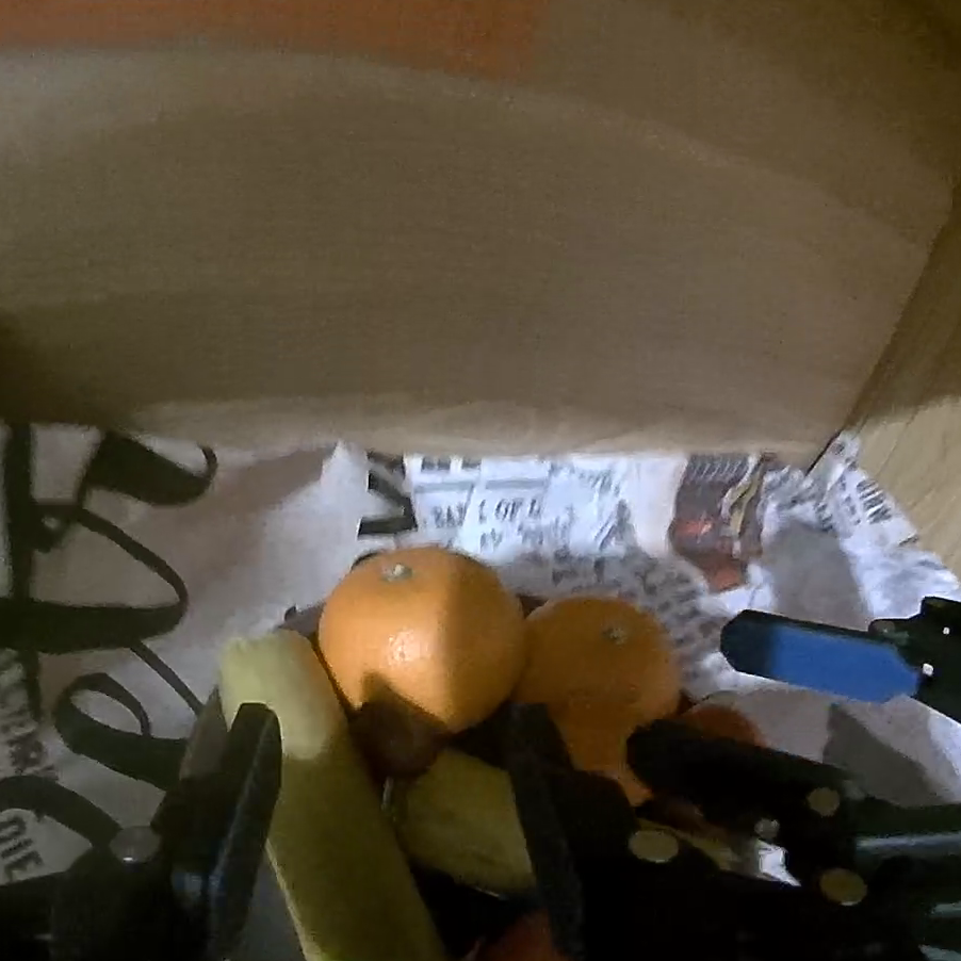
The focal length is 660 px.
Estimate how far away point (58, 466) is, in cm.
13.8
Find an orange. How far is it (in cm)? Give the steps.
Pixel: (423, 629)
Edge pixels: (323, 610), (524, 658)
Size in pixels = √((524 - 323)² + (658 - 610)²) = 207 px
Real size ≈ 6.5 cm
Depth = focal length · real size / size in pixels = 660 · 6.5 / 207 = 20.7 cm
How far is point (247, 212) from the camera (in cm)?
19.3
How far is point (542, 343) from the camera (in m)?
0.271
